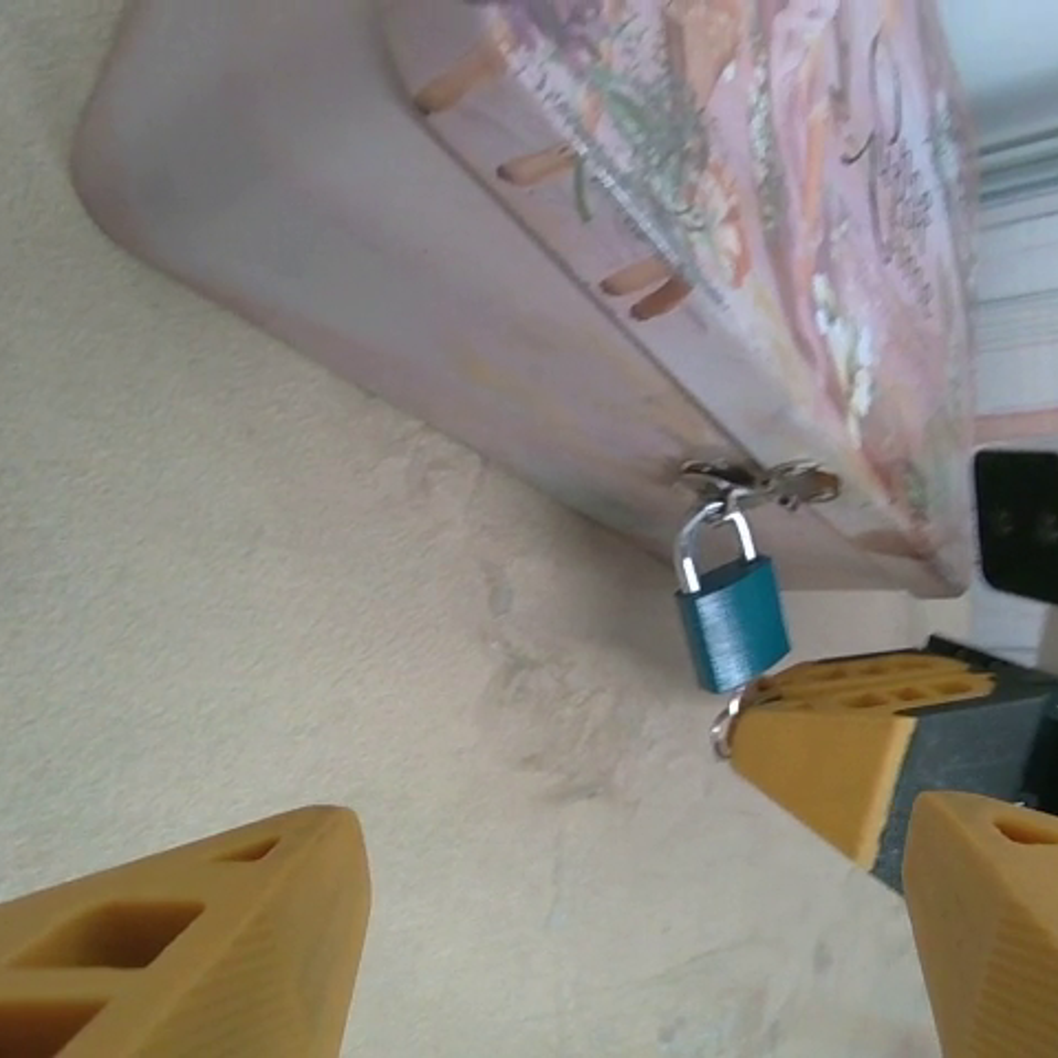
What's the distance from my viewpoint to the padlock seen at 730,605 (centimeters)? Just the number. 19.1
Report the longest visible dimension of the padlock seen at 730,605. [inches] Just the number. 1.7
